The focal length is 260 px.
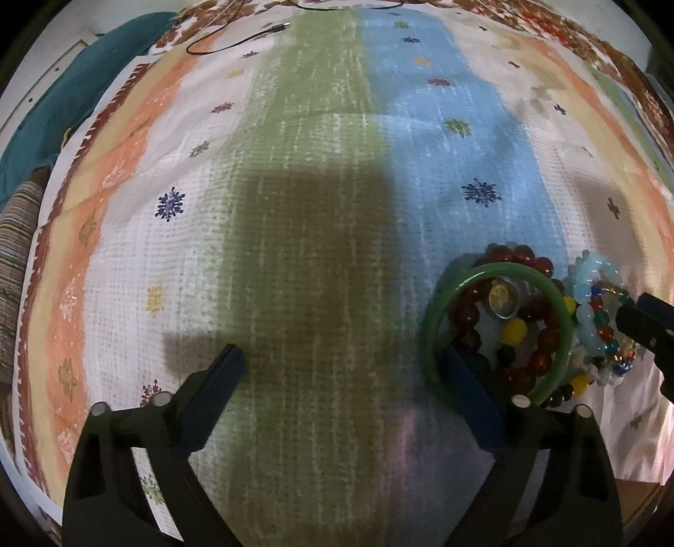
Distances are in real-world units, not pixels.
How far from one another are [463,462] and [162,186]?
244 millimetres

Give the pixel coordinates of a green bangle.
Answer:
(434,320)

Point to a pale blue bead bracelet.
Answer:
(594, 269)

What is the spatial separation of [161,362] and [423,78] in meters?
0.28

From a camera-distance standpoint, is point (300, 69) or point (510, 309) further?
point (300, 69)

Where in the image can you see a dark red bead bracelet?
(518, 255)

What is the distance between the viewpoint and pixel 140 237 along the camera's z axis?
5.12 inches

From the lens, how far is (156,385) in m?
0.10

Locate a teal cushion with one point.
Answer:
(63, 97)

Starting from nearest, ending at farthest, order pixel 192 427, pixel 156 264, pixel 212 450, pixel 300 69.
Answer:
pixel 192 427 → pixel 212 450 → pixel 156 264 → pixel 300 69

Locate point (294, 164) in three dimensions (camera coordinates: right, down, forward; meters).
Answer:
(-0.027, -0.065, 0.138)

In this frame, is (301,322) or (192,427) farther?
(301,322)

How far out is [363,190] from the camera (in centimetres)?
13.2

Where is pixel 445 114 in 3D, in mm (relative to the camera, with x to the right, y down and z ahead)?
(74, -118, 148)

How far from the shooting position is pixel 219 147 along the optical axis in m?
0.15

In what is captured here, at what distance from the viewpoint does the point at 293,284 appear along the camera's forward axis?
0.387ft

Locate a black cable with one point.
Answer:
(276,29)

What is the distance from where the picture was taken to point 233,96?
0.18m

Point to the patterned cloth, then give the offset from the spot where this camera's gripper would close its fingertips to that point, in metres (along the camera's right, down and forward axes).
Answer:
[320,177], offset (-0.011, -0.090, 0.004)

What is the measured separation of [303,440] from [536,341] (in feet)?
0.39

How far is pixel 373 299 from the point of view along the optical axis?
11.5 centimetres

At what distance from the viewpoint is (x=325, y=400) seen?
10.2cm

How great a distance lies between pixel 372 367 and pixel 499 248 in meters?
0.09
